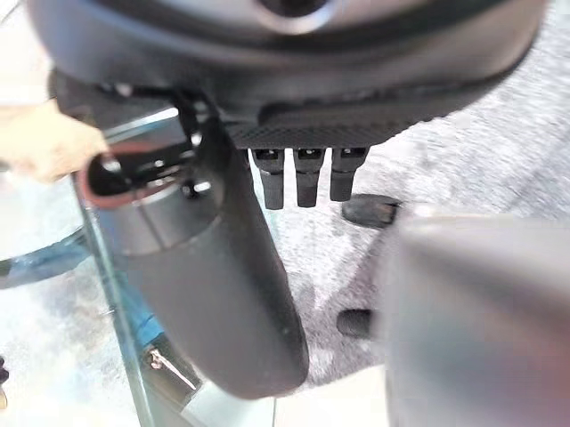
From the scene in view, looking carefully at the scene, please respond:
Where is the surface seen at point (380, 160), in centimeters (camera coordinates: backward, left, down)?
(-57.7, -20.8, -13.0)

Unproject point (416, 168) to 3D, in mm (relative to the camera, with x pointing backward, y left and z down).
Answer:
(-559, -275, -109)

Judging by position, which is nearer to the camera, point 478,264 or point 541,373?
point 478,264

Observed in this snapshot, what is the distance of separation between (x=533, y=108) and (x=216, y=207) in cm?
67.8

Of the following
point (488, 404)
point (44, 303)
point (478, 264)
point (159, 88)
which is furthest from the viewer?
point (44, 303)

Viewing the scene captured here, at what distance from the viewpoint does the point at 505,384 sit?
15.4 centimetres

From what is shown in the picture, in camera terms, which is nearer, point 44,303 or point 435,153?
point 44,303

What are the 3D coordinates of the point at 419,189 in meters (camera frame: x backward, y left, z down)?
(-0.563, -0.284, -0.067)

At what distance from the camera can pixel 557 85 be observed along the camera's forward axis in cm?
47.9

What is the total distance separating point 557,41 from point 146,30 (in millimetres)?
730

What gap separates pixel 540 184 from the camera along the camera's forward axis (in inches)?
20.05

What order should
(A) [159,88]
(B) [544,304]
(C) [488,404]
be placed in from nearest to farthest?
(A) [159,88]
(C) [488,404]
(B) [544,304]

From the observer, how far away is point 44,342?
43.9 centimetres

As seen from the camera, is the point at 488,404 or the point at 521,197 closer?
the point at 488,404

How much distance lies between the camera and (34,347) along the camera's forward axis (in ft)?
1.47

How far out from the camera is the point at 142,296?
6.7cm

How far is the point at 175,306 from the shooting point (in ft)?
0.22

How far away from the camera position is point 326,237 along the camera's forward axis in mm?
639

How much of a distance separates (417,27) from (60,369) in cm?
61.3

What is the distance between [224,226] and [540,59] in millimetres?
703

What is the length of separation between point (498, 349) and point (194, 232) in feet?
0.67

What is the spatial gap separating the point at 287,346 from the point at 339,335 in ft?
2.04

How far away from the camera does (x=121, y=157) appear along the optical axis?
5.3 cm
